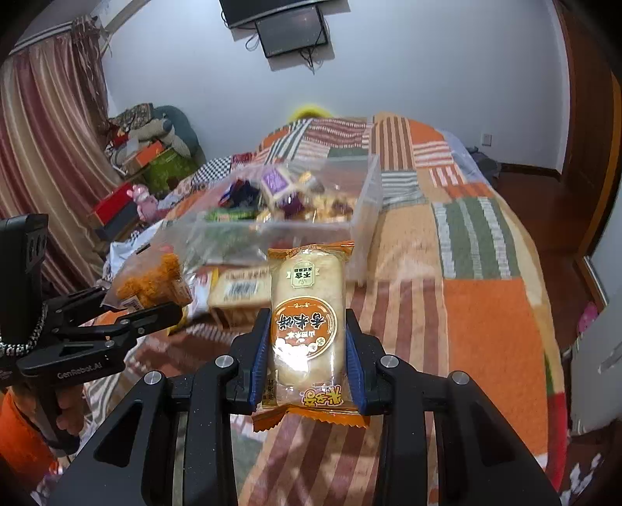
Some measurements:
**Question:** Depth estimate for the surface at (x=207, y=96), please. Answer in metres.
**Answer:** 1.340 m

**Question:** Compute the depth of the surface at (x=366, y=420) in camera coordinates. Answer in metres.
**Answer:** 0.078 m

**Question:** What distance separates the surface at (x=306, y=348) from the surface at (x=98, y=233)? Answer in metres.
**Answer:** 1.336 m

